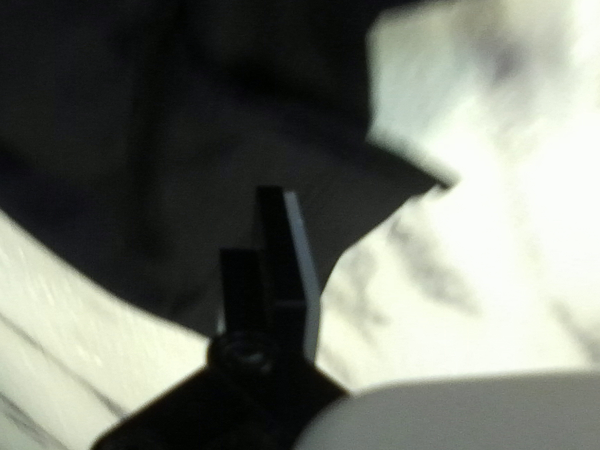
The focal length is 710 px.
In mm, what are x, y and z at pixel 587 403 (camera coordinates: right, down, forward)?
(30, 19, 84)

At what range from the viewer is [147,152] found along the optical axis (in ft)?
0.721

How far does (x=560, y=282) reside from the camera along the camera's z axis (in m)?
0.239

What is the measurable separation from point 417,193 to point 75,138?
0.104 metres

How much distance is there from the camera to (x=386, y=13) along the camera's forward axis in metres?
0.187

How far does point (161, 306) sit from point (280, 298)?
0.153 m

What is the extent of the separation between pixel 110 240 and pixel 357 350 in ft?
0.319

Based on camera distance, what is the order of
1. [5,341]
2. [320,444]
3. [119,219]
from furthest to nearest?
[5,341]
[119,219]
[320,444]

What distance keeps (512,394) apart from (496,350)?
0.599 feet

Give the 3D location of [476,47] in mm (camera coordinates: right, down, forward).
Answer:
(44, -46, 196)

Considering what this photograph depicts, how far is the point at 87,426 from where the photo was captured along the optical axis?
1.062ft

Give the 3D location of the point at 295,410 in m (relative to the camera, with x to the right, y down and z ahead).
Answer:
(-0.001, 0.024, 0.097)

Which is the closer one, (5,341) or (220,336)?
(220,336)

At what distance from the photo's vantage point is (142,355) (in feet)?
0.946

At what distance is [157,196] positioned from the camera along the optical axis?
0.227m

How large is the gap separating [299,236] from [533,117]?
10.2cm

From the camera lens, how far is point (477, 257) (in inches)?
9.33

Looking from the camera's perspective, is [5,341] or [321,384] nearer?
[321,384]

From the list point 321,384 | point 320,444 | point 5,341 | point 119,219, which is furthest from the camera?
point 5,341

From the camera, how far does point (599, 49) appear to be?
193 millimetres

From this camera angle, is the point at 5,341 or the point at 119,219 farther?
the point at 5,341

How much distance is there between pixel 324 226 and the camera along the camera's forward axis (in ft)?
0.758

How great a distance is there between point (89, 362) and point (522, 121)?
19.1 centimetres
